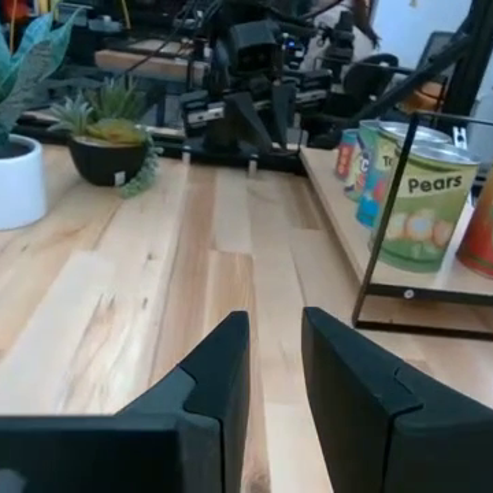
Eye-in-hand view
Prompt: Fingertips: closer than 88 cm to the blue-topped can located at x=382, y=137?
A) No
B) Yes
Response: B)

